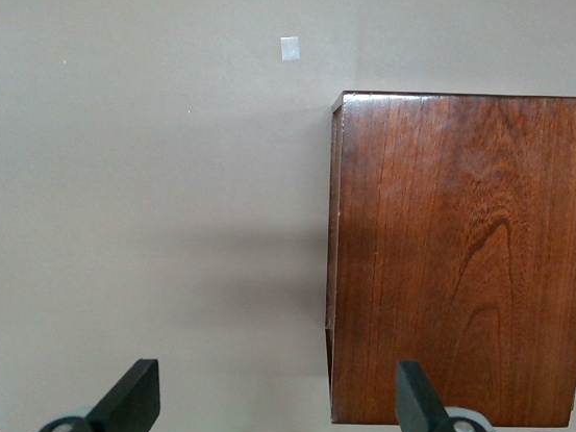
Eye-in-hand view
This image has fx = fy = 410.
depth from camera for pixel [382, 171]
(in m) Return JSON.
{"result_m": 0.374}

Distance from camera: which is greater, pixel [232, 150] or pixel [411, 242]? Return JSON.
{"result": "pixel [232, 150]"}

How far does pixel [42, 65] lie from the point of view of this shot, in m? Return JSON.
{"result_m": 0.577}

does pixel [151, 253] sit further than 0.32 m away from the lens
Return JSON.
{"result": true}

